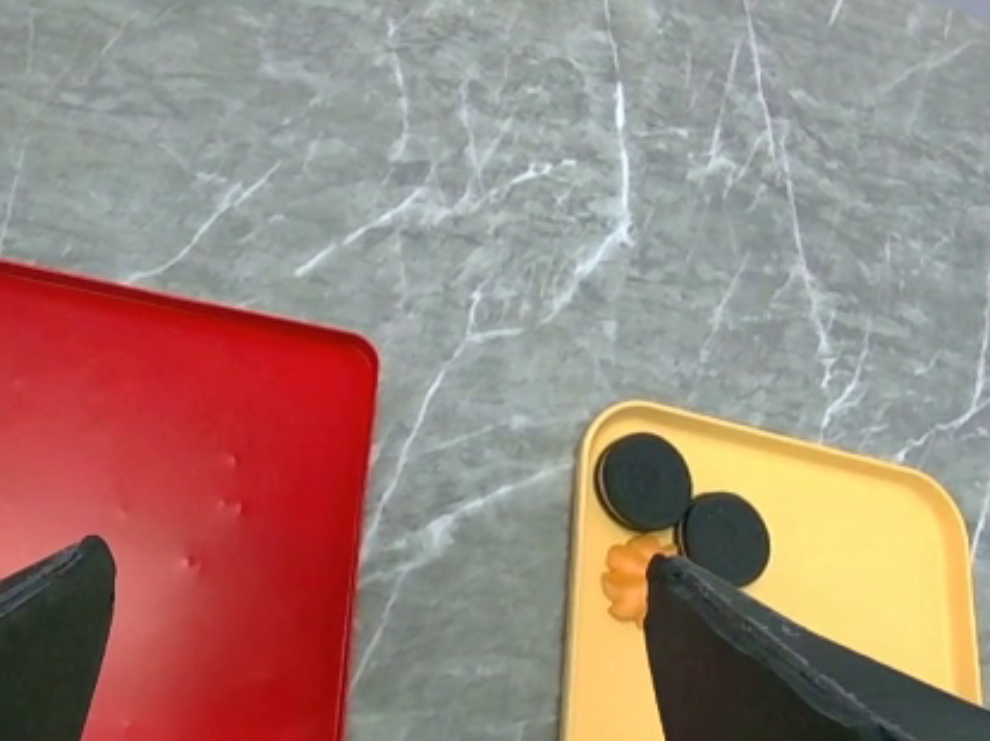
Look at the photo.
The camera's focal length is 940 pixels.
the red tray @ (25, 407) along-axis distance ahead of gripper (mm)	163
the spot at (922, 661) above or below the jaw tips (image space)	below
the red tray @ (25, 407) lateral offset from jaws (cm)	left 15
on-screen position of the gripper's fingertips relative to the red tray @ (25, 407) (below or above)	below
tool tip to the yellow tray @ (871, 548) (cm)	40
